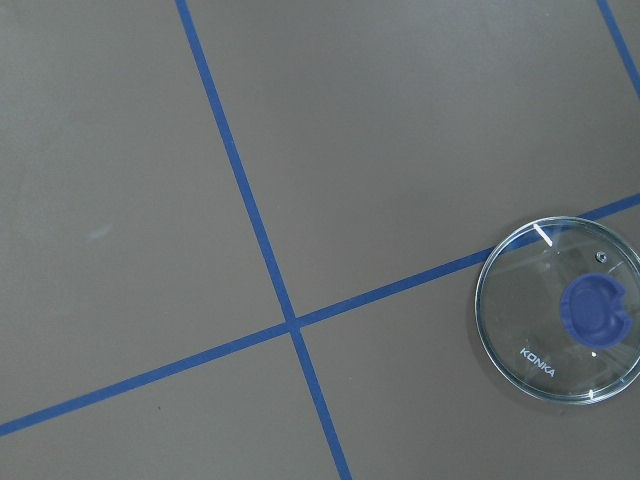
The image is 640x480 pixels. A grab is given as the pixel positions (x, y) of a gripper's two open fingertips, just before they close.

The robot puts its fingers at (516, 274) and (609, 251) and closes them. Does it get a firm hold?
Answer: No

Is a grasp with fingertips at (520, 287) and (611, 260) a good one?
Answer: No

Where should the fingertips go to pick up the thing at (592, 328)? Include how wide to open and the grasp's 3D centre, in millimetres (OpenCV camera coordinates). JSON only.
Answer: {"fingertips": [[573, 355], [578, 263]], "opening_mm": 83, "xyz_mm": [229, 60, 415]}

